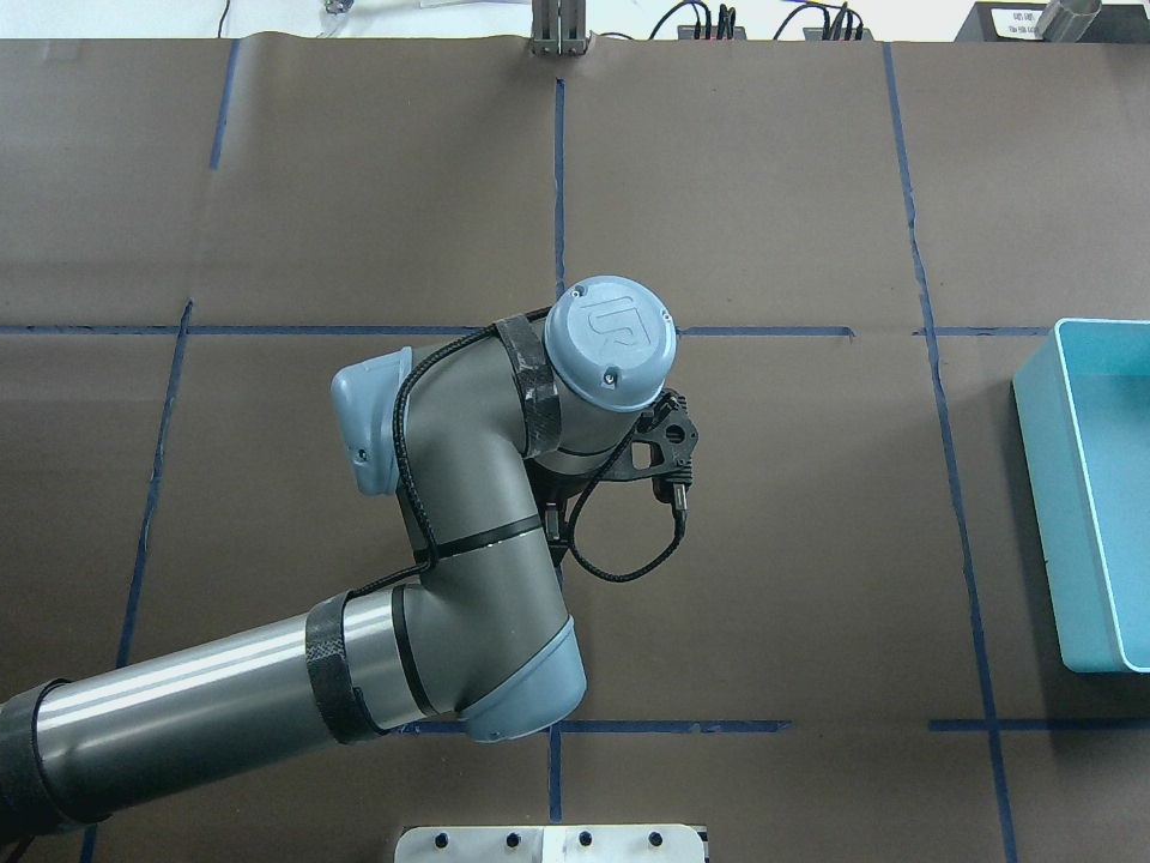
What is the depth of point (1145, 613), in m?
0.793
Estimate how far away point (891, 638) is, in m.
0.789
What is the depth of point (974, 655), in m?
0.785
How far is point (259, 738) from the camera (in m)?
0.443
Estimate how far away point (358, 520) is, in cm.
82.1
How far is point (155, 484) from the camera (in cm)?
82.8
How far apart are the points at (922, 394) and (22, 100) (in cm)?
108.7
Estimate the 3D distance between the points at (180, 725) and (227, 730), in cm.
2.4
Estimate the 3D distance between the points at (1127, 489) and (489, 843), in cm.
69.8
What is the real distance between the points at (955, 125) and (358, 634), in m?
0.915
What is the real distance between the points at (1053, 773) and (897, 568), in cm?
21.6
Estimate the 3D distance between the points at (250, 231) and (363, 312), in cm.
16.8
